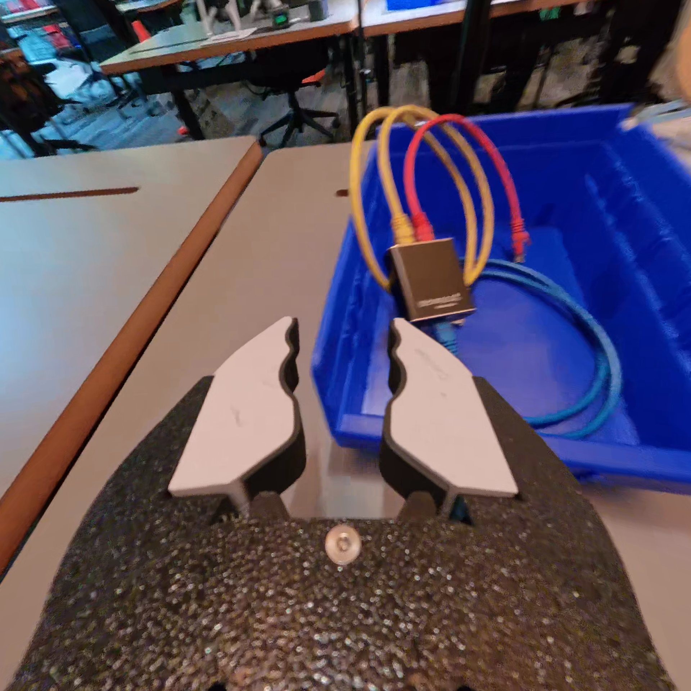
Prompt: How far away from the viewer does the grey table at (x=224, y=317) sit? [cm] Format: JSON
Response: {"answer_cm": 31.0}

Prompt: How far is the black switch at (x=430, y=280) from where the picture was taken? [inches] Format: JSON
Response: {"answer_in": 7.9}

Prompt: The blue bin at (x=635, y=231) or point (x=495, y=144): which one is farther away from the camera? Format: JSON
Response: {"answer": "point (x=495, y=144)"}

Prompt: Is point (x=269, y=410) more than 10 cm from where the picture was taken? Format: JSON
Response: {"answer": false}

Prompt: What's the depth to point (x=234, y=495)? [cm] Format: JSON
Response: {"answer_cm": 6.1}

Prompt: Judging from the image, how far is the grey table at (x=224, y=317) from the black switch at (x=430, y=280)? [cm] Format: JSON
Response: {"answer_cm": 21.8}

